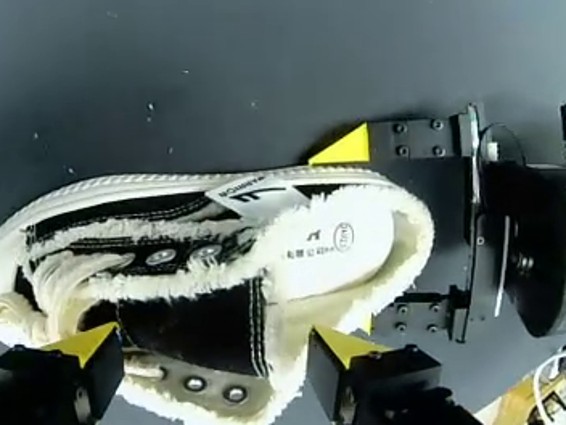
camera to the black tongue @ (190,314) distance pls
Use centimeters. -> 11
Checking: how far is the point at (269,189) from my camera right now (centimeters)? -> 15
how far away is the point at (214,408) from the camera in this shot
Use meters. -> 0.11
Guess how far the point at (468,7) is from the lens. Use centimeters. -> 20
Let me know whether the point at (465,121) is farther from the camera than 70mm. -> yep
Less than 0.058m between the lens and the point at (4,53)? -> nope
